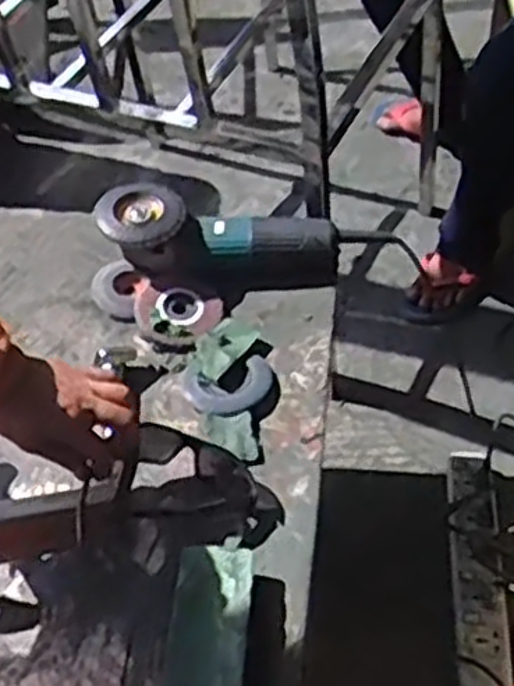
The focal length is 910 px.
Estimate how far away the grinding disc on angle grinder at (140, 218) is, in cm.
100.7
